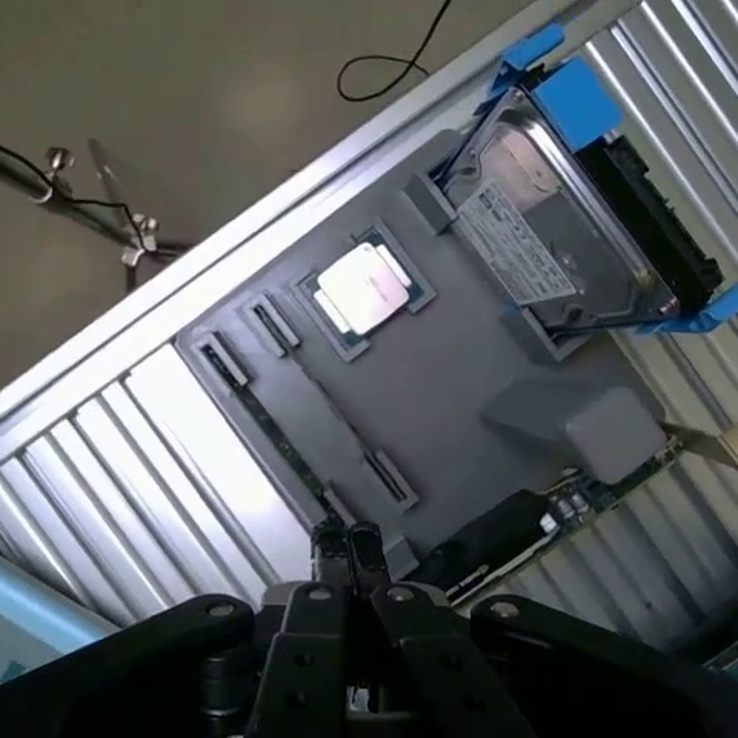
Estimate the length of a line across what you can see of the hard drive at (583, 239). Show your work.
True size ≈ 10.1 cm
Opposite edges: (486, 117), (650, 322)
Size in the image = √((650 - 486)² + (322 - 117)²) = 263 px
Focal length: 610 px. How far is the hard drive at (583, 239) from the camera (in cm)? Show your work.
Depth = focal length · true size / size in the image = 610 · 10.1 / 263 = 23.4 cm
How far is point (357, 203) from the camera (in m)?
0.352
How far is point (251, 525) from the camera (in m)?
0.363
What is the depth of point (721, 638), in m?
0.346
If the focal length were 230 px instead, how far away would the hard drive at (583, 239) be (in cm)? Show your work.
Depth = focal length · true size / size in the image = 230 · 10.1 / 263 = 8.8 cm
